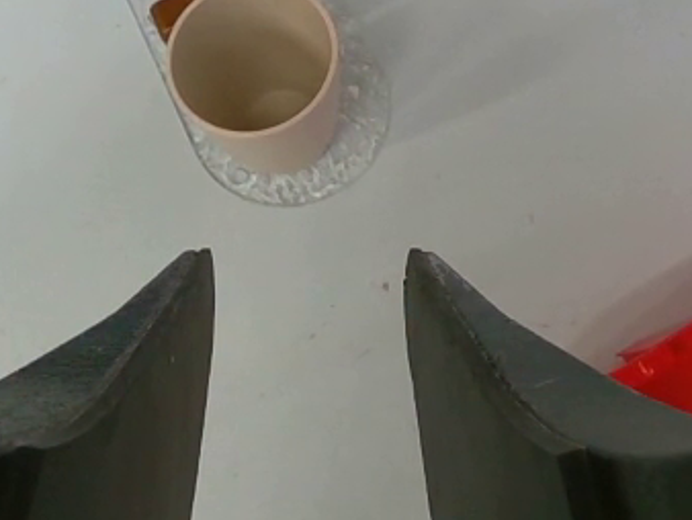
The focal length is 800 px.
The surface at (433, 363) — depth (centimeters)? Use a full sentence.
The camera sees the surface at (433, 363) at a depth of 11.7 centimeters.
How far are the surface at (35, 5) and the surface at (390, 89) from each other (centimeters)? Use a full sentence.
The 3D distance between the surface at (35, 5) and the surface at (390, 89) comes to 23.2 centimeters.
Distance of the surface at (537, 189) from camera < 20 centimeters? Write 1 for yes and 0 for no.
0
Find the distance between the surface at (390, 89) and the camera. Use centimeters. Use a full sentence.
The surface at (390, 89) lies at roughly 45.7 centimeters from the camera.
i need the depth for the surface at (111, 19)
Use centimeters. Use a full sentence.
The distance between the lens and the surface at (111, 19) is 47.8 centimeters.
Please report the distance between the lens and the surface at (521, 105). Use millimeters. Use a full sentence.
From the lens, the surface at (521, 105) is about 450 millimeters away.
